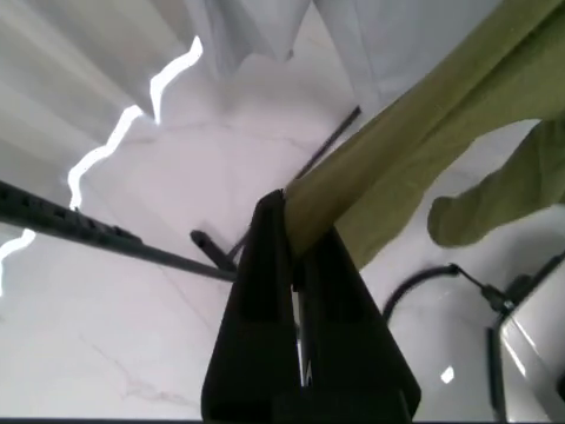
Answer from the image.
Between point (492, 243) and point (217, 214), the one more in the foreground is point (492, 243).
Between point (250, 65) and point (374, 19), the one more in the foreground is point (374, 19).
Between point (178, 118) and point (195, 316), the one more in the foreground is point (195, 316).
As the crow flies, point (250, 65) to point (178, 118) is 0.284 m.
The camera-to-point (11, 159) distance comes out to 1.009 m.
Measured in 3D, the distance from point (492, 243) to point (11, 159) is 1.255 m.
